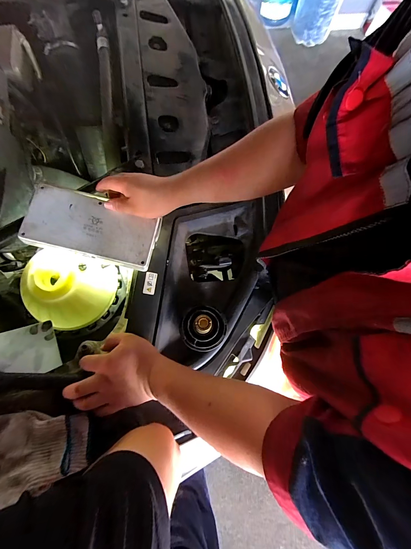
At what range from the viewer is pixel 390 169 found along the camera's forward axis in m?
0.195

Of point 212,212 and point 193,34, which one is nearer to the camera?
point 212,212

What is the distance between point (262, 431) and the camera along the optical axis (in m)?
0.245

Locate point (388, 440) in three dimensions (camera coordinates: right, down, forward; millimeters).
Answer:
(115, 104, 162)

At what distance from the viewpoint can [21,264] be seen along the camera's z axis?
78.8 cm

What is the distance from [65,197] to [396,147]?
453mm

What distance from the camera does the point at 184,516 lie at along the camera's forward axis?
0.645 metres

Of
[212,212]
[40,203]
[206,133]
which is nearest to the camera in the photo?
[40,203]

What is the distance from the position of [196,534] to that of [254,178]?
807 mm

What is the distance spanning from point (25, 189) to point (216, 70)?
21.44 inches

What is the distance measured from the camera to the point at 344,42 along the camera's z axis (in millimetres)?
1755

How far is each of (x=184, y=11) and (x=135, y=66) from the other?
286mm

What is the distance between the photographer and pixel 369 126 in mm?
215

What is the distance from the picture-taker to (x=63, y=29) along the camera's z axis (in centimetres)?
63.3

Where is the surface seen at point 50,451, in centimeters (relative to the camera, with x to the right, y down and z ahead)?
(-21.6, 24.6, 35.7)

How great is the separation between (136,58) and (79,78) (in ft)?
0.579

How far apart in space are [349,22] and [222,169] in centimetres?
228.2

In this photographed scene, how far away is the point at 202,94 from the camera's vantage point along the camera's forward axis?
623 millimetres

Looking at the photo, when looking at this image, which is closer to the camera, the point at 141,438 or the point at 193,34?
the point at 141,438

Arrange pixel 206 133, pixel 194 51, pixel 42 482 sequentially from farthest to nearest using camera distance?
pixel 194 51 → pixel 206 133 → pixel 42 482

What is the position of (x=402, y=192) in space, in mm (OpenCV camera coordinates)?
(147, -61, 192)

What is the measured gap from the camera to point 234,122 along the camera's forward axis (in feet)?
2.021
